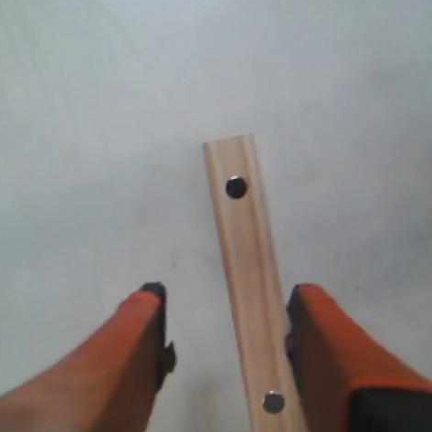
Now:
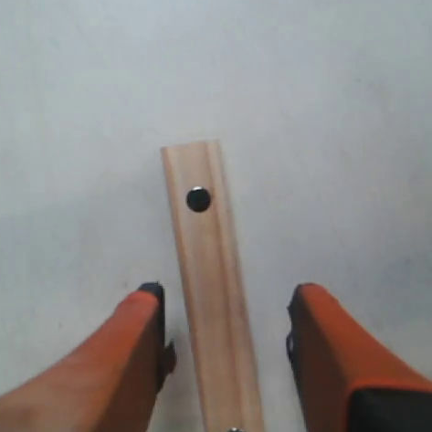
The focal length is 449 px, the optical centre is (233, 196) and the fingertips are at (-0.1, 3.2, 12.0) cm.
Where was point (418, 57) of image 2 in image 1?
[427, 52]
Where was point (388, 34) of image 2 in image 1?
[399, 33]
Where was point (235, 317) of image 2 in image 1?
[270, 292]
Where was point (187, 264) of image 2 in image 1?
[227, 245]
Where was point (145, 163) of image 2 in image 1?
[188, 156]
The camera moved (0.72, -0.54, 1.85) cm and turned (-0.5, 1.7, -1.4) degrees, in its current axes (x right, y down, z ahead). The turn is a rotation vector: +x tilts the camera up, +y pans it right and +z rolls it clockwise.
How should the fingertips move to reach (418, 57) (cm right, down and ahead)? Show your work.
Match in image 1: (427, 52)
Lens distortion: small
Corrected for the turn = (427, 52) rotated by (0.5, -1.7, 1.4) degrees = (415, 54)
Shift in x = 415 - 418 = -3 px, too small to triangulate
Estimated depth: about 14.2 cm
Right of the camera = (x - centre x) * depth / focal length = (418 - 233) * 14.2 / 449 = 5.9 cm
Down from the camera = (y - centre y) * depth / focal length = (57 - 196) * 14.2 / 449 = -4.4 cm
From the fingertips = (right, down, depth) - fingertips = (5.9, -4.4, 14.2) - (-0.1, 3.2, 12.0) = (6.0, -7.6, 2.2) cm
Between the fingers? no
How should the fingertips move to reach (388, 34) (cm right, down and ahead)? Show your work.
Match in image 1: (399, 33)
Lens distortion: small
Corrected for the turn = (399, 33) rotated by (0.5, -1.7, 1.4) degrees = (388, 34)
Shift in x = 388 - 388 = 0 px, too small to triangulate
Estimated depth: about 14.1 cm
Right of the camera = (x - centre x) * depth / focal length = (388 - 233) * 14.1 / 449 = 4.9 cm
Down from the camera = (y - centre y) * depth / focal length = (34 - 196) * 14.1 / 449 = -5.1 cm
From the fingertips = (right, down, depth) - fingertips = (4.9, -5.1, 14.1) - (-0.1, 3.2, 12.0) = (5.0, -8.3, 2.1) cm
Between the fingers? no
